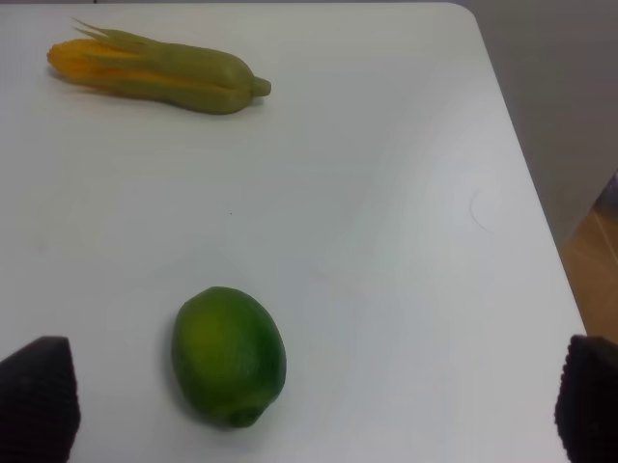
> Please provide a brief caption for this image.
Toy corn and green fruit on a white table
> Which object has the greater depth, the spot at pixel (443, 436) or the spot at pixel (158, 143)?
the spot at pixel (158, 143)
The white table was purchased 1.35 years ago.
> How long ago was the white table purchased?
1.35 years ago
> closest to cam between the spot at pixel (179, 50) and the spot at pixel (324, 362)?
the spot at pixel (324, 362)
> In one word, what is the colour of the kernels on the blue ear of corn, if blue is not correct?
Yellow
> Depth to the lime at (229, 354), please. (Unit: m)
0.32 m
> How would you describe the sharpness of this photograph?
The image is somewhat soft, with little fine detail visible on the objects.
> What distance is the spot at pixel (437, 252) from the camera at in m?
0.41 m
